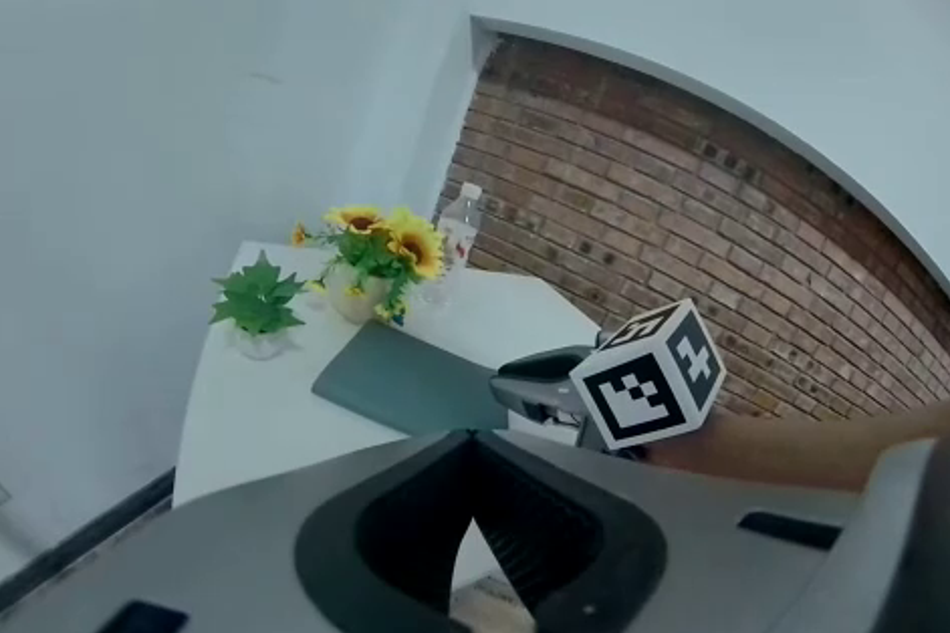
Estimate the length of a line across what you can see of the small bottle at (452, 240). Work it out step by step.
Physical span ≈ 22.0 cm
Endpoints: (430, 301), (473, 183)
Apparent span = √((473 − 430)² + (301 − 183)²) = 126 px
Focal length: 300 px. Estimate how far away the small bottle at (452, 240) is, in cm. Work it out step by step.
Distance = focal length × physical span ÷ apparent span = 300 × 22.0 ÷ 126 = 52.4 cm
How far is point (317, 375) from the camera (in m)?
0.320
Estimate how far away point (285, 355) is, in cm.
32.4
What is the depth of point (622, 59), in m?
0.668
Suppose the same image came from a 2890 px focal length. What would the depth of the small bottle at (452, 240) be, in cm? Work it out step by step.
Distance = focal length × physical span ÷ apparent span = 2890 × 22.0 ÷ 126 = 504.6 cm
